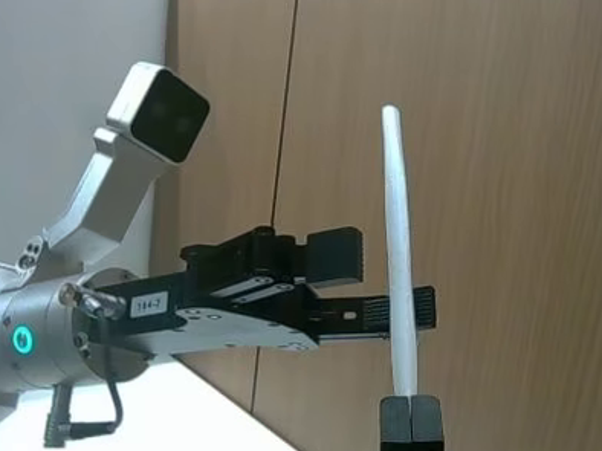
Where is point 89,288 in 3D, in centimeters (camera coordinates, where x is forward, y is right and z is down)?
(28.7, -9.7, 2.9)

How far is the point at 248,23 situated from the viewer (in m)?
0.816

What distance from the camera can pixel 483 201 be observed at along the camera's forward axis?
1.650 ft

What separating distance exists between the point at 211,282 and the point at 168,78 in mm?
151

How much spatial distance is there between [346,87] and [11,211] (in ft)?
1.896

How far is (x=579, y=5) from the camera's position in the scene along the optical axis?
43.7cm

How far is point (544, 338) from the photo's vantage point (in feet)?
1.480

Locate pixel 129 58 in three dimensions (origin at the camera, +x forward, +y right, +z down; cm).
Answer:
(99.0, -26.4, -25.7)

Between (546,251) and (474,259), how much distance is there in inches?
2.77

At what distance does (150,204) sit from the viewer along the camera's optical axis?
3.506ft

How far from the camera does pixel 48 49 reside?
3.046 feet

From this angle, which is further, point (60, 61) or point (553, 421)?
point (60, 61)

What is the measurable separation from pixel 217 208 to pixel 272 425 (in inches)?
12.47

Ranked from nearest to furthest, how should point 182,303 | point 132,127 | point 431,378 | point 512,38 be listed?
point 182,303 < point 132,127 < point 512,38 < point 431,378

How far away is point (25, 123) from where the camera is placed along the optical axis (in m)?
0.934

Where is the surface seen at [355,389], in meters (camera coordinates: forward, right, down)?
(0.634, 0.058, 0.176)

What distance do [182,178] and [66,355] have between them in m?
0.715

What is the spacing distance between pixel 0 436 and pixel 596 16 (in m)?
0.724

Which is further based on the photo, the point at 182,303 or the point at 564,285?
the point at 564,285

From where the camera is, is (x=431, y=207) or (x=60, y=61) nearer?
(x=431, y=207)

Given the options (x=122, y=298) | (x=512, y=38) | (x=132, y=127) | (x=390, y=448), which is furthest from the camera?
(x=512, y=38)

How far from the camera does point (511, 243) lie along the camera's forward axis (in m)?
0.480

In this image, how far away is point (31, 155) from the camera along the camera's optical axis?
0.948m
